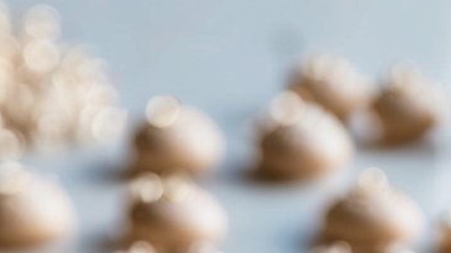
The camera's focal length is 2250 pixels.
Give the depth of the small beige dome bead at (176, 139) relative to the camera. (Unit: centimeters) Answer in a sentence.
The distance from the camera to the small beige dome bead at (176, 139) is 47.2 cm.
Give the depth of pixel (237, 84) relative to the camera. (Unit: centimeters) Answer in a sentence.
The distance from the camera to pixel (237, 84) is 53.5 cm.
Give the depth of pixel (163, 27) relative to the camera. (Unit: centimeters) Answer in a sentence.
The distance from the camera to pixel (163, 27) is 57.3 cm.
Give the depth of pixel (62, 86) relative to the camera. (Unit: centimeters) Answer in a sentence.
The distance from the camera to pixel (62, 86) is 50.1 cm.
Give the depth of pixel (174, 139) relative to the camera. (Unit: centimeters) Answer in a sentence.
The distance from the camera to pixel (174, 139) is 47.2 cm.
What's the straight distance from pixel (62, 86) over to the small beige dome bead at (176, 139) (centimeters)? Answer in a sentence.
The distance separating pixel (62, 86) and the small beige dome bead at (176, 139) is roughly 4.3 cm.
